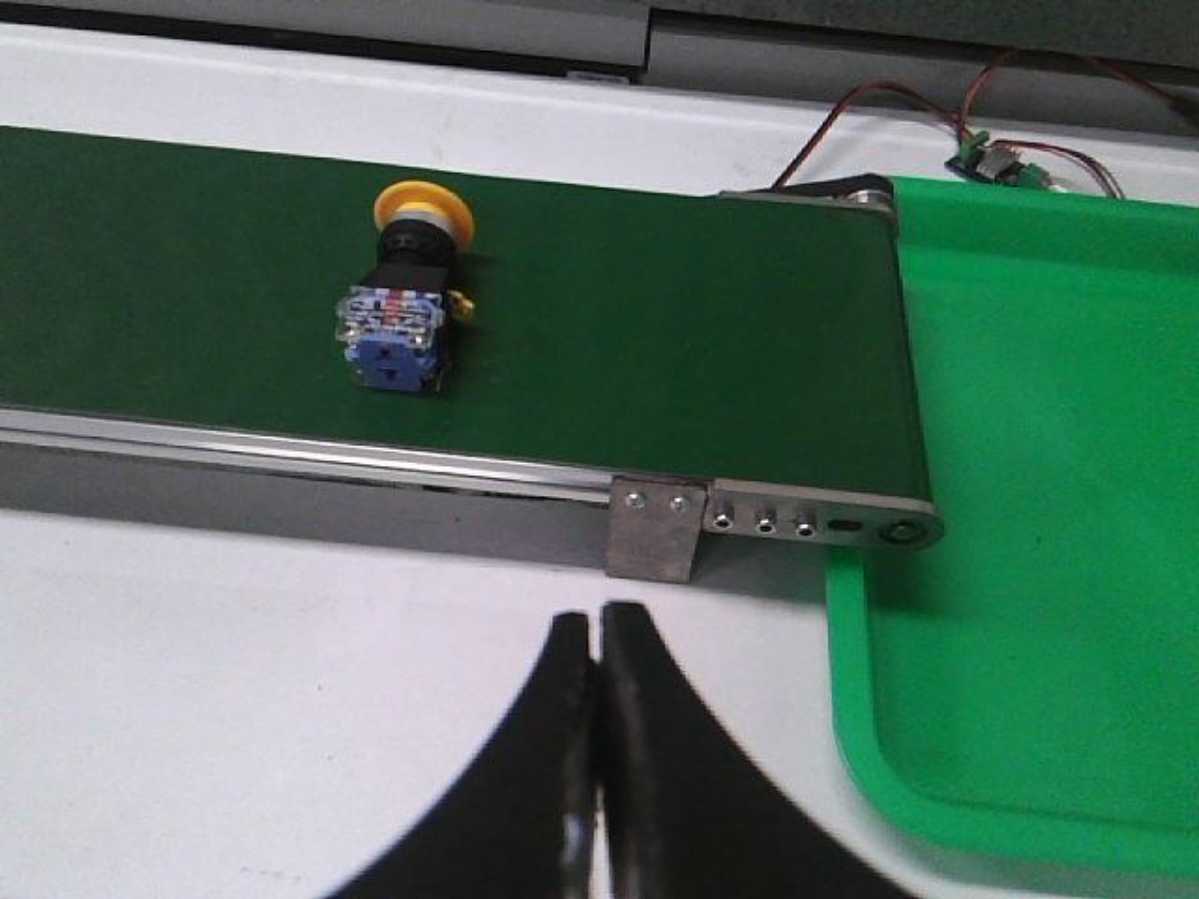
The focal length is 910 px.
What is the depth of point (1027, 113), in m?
0.497
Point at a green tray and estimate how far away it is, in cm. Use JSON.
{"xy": [1018, 660], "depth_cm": 33.8}
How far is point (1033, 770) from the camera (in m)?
0.317
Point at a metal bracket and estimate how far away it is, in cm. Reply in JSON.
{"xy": [656, 514], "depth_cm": 32.2}
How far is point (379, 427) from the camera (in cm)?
31.4
